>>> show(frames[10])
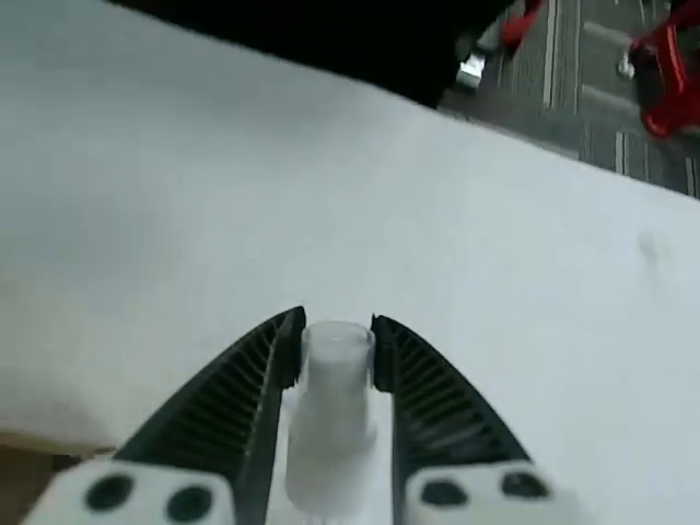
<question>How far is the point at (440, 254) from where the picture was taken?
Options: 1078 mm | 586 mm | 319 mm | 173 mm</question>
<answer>319 mm</answer>
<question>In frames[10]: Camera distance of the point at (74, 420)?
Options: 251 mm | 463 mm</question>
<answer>251 mm</answer>
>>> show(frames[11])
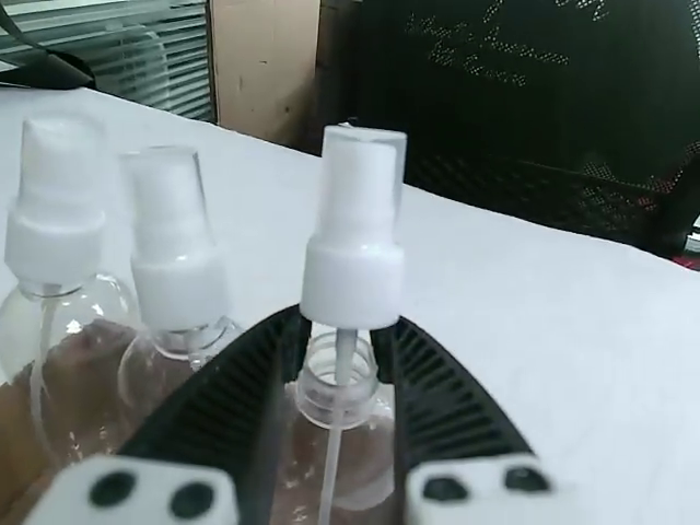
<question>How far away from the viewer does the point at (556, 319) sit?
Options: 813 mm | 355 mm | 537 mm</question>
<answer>355 mm</answer>
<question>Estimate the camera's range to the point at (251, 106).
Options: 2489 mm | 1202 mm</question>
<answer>1202 mm</answer>
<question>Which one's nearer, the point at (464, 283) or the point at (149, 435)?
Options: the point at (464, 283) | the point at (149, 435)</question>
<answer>the point at (149, 435)</answer>
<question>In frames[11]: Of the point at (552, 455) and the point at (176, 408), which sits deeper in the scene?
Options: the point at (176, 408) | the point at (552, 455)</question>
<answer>the point at (552, 455)</answer>
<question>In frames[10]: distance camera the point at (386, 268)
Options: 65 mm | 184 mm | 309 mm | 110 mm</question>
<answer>309 mm</answer>
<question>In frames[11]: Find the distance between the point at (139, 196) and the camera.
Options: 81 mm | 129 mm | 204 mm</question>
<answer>129 mm</answer>
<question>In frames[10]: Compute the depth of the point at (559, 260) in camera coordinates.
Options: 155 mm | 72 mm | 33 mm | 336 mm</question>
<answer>336 mm</answer>
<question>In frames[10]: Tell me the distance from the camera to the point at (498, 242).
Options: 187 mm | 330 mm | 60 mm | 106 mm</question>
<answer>330 mm</answer>
